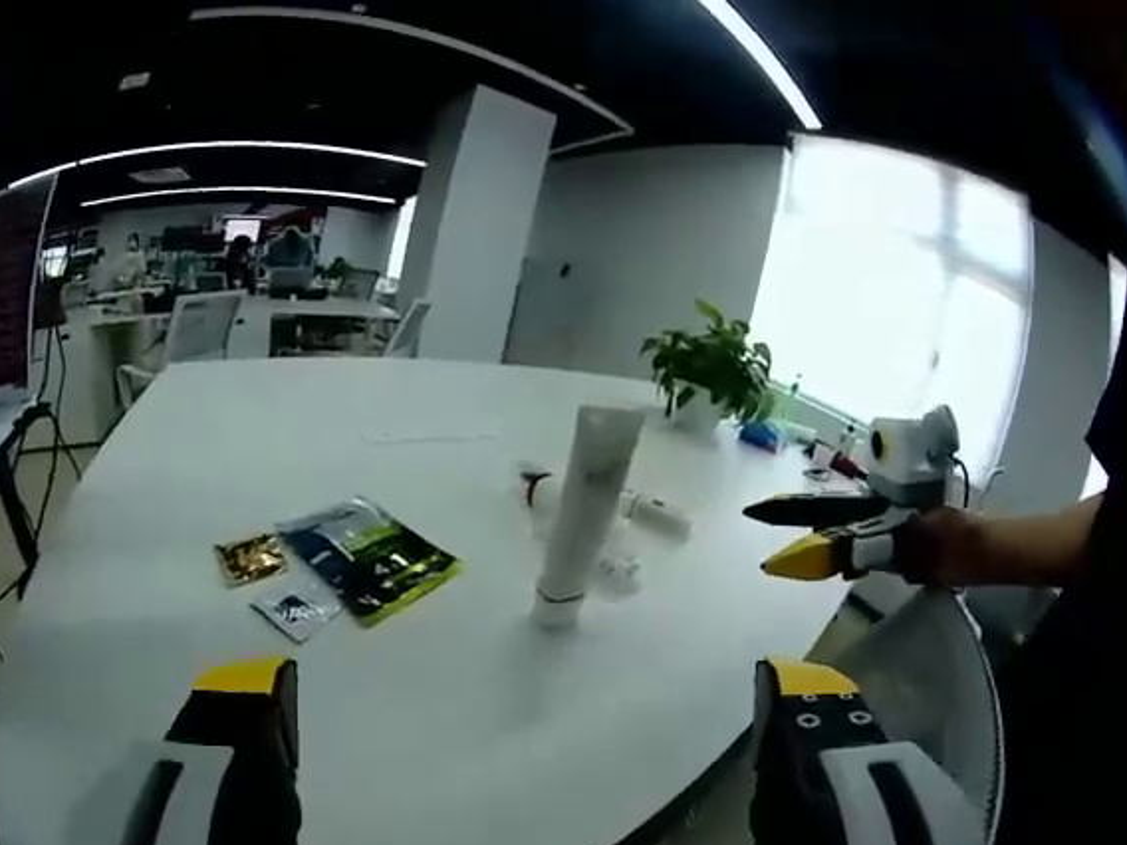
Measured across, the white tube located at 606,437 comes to 1.6in.
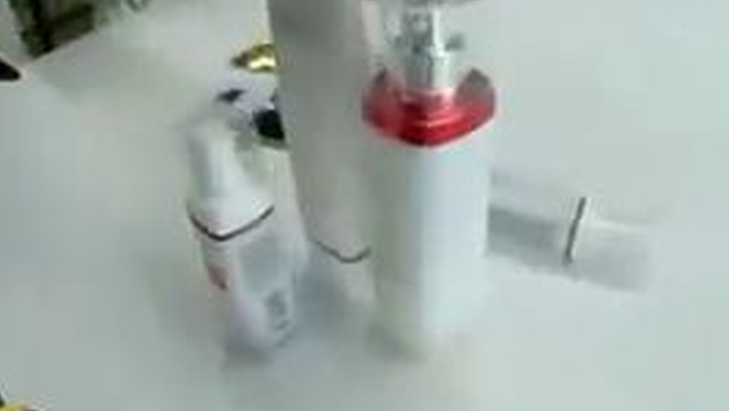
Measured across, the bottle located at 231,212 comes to 1.3in.
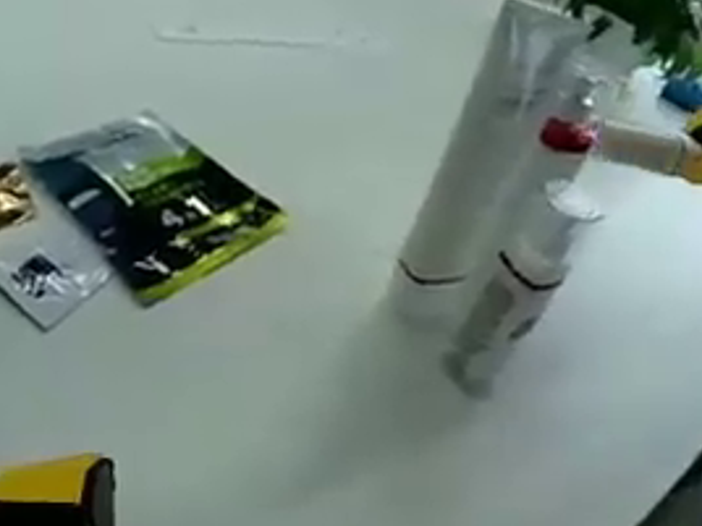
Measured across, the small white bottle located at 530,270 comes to 1.3in.
